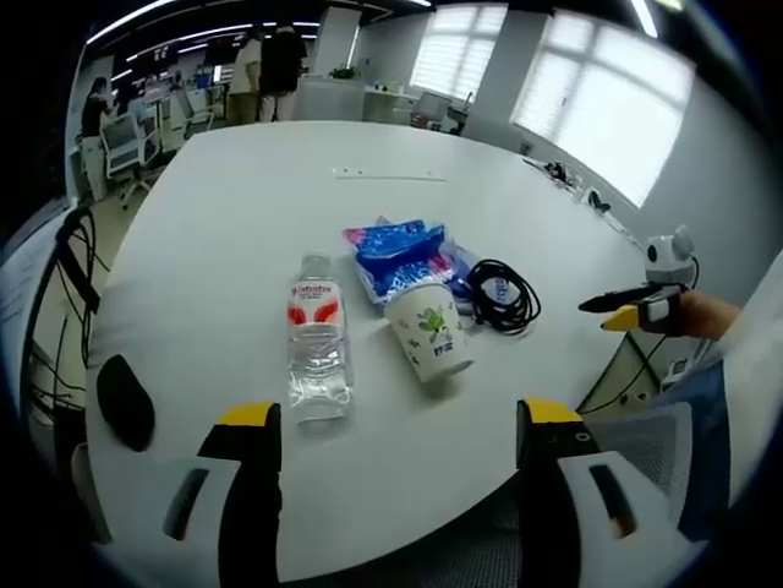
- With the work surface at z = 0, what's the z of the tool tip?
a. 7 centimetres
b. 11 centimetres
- b
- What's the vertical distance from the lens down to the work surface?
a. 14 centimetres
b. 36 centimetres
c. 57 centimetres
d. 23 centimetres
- d
